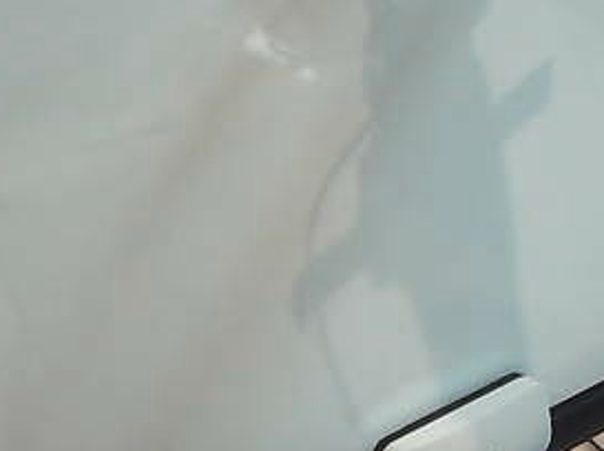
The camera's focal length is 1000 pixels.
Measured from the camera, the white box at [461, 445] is 679 mm away.
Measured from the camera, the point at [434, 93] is 603 mm away.
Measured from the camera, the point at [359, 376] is 655 mm away.
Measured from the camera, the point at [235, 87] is 546 mm away.
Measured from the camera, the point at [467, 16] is 592 mm away.
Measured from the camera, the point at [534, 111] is 640 mm away.
